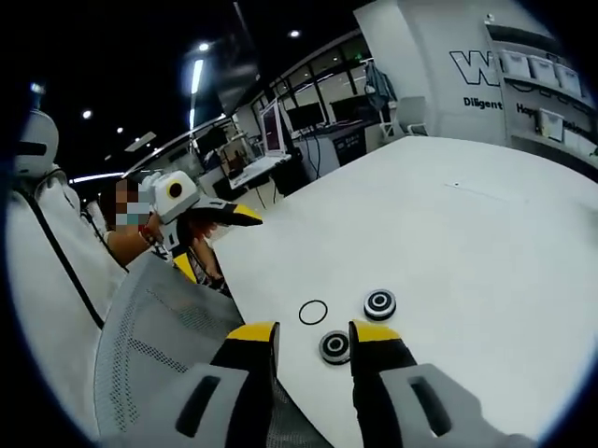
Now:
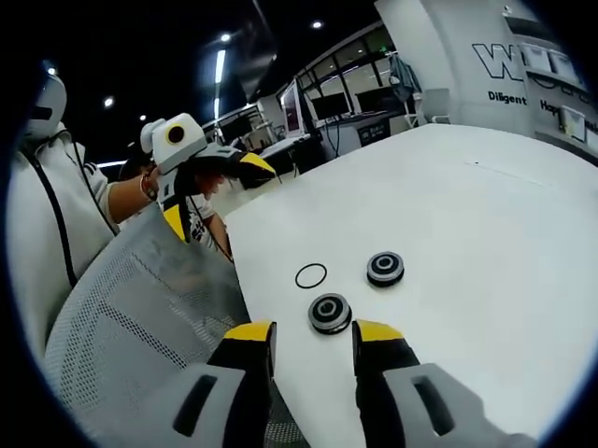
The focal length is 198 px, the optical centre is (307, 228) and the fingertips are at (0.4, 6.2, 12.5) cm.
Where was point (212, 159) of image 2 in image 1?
[206, 209]
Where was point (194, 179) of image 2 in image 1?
[189, 226]
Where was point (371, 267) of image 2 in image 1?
[367, 304]
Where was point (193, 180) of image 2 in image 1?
[188, 227]
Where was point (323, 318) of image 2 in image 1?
[333, 353]
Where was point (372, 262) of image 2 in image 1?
[368, 300]
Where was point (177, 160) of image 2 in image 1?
[177, 211]
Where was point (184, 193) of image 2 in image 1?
[187, 243]
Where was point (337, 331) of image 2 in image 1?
[345, 361]
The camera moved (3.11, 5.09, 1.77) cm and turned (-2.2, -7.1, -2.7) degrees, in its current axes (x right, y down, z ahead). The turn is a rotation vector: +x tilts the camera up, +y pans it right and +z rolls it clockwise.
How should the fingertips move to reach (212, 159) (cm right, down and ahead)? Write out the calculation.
In image 1: (206, 209)
Lens distortion: too large to triangulate
Depth by eye ≈ 22.2 cm
Right of the camera ≈ -12.2 cm
Down from the camera ≈ -9.0 cm
From the fingertips = (right, down, depth) - fingertips = (-12.2, -9.0, 22.2) - (0.4, 6.2, 12.5) = (-12.6, -15.2, 9.7) cm
Between the fingers? no
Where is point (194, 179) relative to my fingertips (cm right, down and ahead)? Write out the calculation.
In image 1: (189, 226)
Lens distortion: too large to triangulate
Depth by eye ≈ 25.2 cm
Right of the camera ≈ -16.7 cm
Down from the camera ≈ -7.3 cm
From the fingertips = (right, down, depth) - fingertips = (-16.7, -7.3, 25.2) - (0.4, 6.2, 12.5) = (-17.1, -13.5, 12.7) cm
Between the fingers? no
